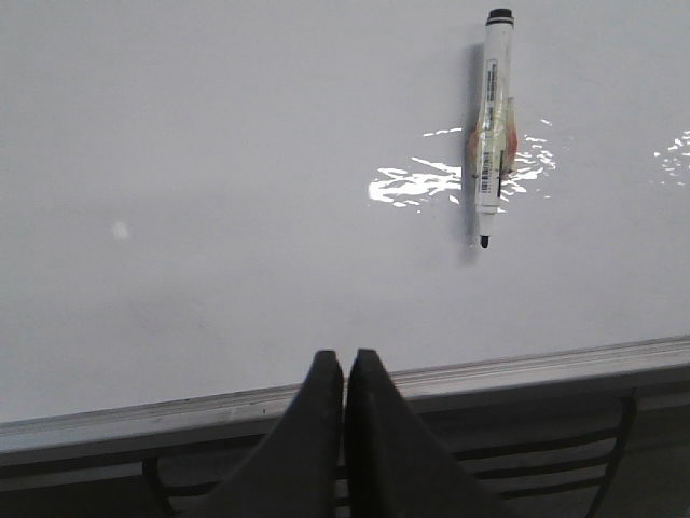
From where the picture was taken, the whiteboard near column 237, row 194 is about 12.9 inches away.
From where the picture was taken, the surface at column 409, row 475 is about 2.8 inches away.
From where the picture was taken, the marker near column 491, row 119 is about 12.1 inches away.
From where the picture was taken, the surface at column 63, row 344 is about 13.1 inches away.
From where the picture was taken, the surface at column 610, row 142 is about 13.1 inches away.
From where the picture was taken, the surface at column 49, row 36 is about 12.5 inches away.
